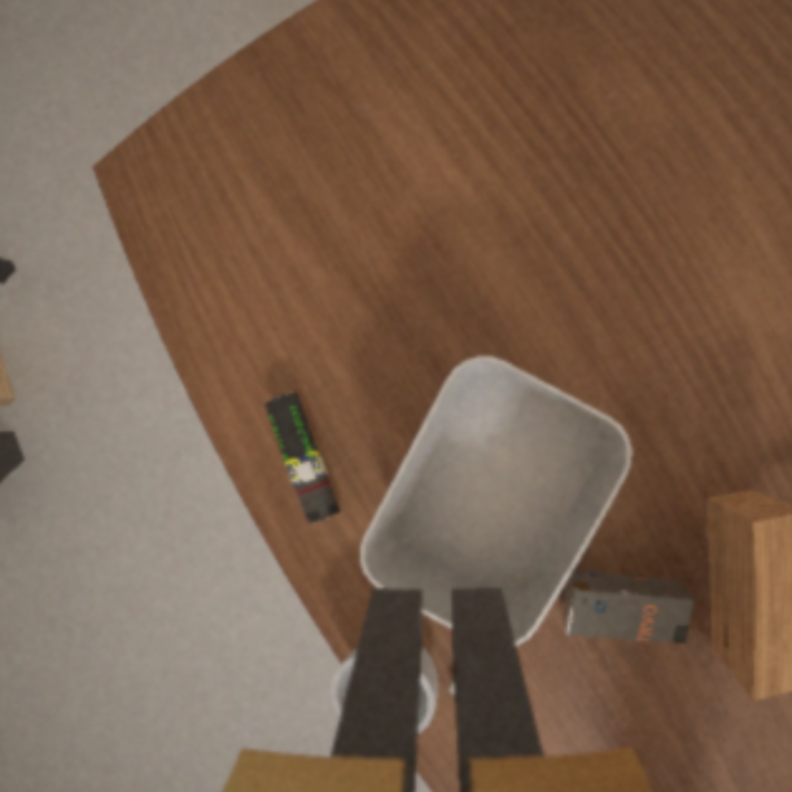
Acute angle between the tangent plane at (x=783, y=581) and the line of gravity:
90 degrees
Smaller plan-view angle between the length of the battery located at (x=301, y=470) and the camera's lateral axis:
69 degrees
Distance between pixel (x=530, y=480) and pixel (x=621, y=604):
7.5 cm
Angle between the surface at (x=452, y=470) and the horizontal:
0 degrees
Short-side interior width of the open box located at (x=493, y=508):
7.3 cm
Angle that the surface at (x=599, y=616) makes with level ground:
0 degrees
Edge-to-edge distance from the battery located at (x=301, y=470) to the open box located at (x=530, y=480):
2.8 cm
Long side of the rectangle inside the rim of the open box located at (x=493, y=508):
9.8 cm
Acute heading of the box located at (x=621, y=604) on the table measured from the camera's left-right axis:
7 degrees
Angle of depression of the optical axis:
78 degrees
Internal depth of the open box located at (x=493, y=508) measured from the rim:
6.9 cm
